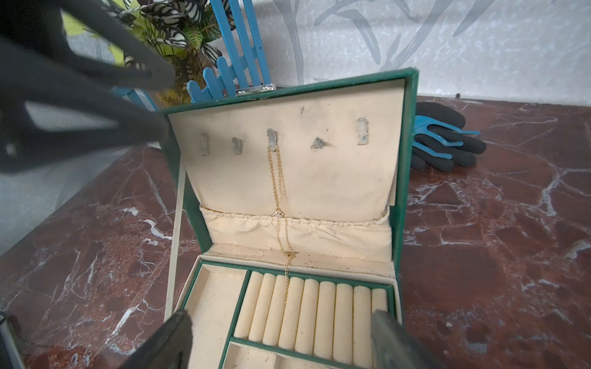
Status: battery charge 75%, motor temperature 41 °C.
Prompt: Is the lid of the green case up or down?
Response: The lid is up, so the case is open.

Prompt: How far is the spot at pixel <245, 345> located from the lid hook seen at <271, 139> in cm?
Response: Approximately 18 cm.

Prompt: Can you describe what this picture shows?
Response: An open green jewelry box with a cream lining and a gold-coloured chain hanging inside its lid sits on a reddish-brown marbled surface, with a glove and a small blue fence behind it.

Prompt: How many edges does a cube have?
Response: A cube has 12 edges.

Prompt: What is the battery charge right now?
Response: The battery charge is 75%.

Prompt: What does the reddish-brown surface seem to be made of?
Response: Polished marble or similar stone

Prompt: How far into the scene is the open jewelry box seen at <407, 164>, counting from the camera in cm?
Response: Approximately 19 cm.

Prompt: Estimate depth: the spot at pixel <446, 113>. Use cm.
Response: Approximately 40 cm.

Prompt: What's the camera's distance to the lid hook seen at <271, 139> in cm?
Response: Approximately 21 cm.

